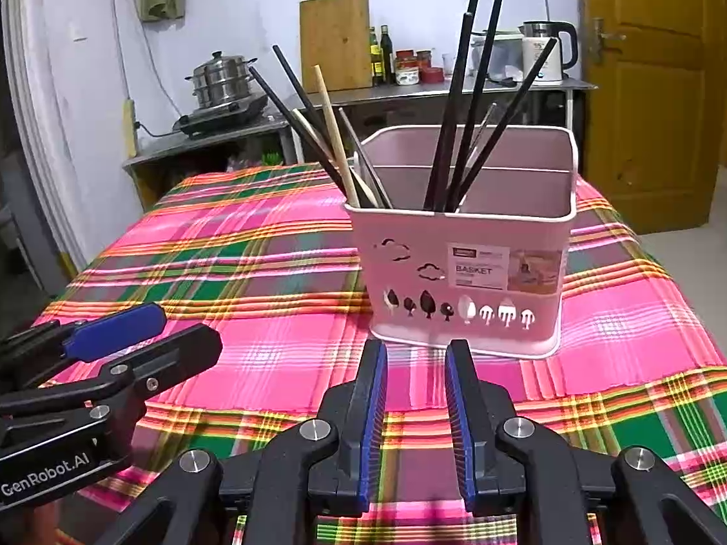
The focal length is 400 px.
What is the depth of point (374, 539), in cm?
16.5
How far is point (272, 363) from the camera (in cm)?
28.4
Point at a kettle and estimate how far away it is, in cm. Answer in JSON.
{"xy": [535, 31], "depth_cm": 117.9}
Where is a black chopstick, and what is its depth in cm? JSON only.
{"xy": [470, 176], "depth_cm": 23.8}
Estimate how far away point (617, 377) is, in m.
0.23
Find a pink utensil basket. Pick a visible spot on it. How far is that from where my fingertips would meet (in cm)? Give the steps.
Where the fingertips would meet: pixel (414, 362), depth ≈ 12.9 cm
Pink utensil basket: pixel (481, 272), depth ≈ 24.6 cm
Forward = object depth - fingertip depth = 24.6 - 12.9 = 11.7 cm
Right of the fingertips ≈ 4.3 cm
Down from the fingertips ≈ -2.4 cm
Total distance = √(forward² + right² + down²) = √(11.7² + 4.3² + (-2.4)²) = 12.7 cm
